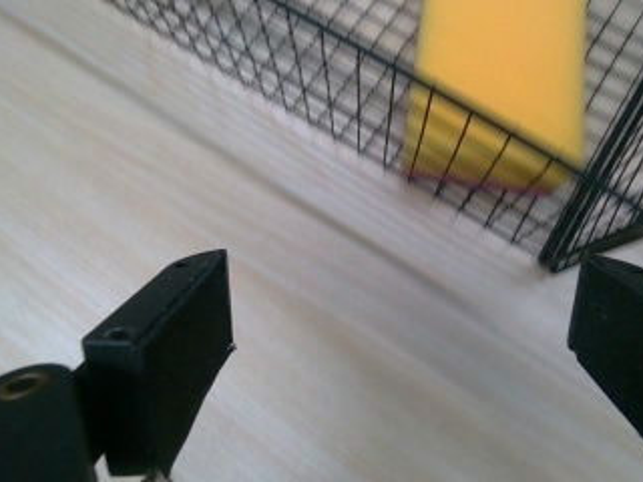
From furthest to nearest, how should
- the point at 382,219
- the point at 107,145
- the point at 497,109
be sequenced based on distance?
the point at 107,145 → the point at 382,219 → the point at 497,109

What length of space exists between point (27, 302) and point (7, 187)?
0.06 meters

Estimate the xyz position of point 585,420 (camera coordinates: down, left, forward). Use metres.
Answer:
(0.073, -0.107, 0.167)

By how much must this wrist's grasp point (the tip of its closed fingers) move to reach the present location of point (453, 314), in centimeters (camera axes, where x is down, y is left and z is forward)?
(2.5, -3.8, 7.1)

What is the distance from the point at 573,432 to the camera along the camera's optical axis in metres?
0.17

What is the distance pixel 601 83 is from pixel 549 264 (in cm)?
9.6

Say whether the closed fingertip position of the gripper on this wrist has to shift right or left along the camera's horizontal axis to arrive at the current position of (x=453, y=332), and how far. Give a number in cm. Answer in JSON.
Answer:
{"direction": "right", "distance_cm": 3.8}

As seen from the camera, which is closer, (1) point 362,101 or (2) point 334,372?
(2) point 334,372

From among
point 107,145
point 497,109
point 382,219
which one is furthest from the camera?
point 107,145

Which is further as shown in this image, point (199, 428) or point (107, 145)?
point (107, 145)

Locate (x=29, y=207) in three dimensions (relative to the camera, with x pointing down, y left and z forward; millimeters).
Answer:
(-15, 134, 212)

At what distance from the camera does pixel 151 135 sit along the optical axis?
0.21m

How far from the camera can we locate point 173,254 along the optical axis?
0.20m

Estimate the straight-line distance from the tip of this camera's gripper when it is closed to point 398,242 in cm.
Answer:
8.3

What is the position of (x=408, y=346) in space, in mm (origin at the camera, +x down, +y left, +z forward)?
(44, -37, 181)

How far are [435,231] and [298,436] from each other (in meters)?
0.10

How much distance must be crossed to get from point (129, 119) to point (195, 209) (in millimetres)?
58

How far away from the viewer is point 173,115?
0.22 meters

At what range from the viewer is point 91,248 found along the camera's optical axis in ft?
0.67

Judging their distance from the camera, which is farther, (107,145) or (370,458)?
(107,145)

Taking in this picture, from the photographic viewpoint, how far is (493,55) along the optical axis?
17.3 cm

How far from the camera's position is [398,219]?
19.4cm

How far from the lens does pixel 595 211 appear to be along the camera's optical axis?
18.5 cm

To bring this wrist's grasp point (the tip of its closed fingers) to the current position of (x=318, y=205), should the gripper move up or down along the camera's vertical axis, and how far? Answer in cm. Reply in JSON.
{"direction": "up", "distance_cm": 2.2}

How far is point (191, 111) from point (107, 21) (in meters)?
0.07

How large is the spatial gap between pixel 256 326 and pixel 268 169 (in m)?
0.07

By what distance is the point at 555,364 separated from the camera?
0.17m
